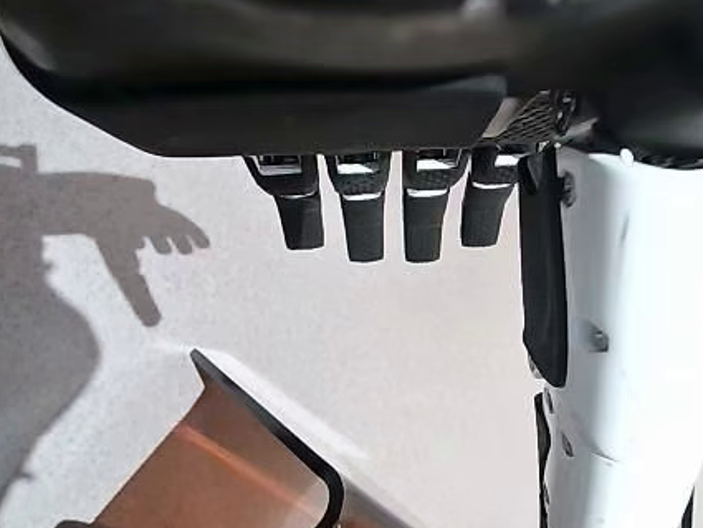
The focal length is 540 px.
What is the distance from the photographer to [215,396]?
2.049 feet

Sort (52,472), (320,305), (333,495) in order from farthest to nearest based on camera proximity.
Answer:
(320,305) > (52,472) > (333,495)

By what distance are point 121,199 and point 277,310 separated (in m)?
0.217

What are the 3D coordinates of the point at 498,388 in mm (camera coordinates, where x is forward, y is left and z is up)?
(962, -273, -229)

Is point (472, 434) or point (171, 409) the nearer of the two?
point (171, 409)

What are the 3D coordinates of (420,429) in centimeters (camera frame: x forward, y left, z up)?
(83.1, -11.1, -26.2)

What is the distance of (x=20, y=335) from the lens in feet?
1.691

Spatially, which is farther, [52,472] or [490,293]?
[490,293]

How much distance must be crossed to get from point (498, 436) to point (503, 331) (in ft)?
0.632

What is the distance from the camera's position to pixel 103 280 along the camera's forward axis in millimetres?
561

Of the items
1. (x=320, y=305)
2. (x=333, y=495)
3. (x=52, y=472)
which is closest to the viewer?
(x=333, y=495)

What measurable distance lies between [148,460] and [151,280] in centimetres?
19.1

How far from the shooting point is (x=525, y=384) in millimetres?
1013

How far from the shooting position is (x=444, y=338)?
0.876 meters

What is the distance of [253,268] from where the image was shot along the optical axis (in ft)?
2.187

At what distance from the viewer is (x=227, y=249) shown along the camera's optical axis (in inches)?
25.49

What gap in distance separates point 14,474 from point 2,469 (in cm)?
1.1

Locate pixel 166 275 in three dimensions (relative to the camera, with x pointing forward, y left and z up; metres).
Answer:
(0.600, 0.200, -0.013)

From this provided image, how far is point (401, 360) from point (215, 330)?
30.3 cm

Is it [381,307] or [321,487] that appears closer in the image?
[321,487]

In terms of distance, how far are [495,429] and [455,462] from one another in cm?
11.7

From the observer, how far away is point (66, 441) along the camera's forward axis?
0.532 meters

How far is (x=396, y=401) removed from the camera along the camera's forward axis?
80.1cm
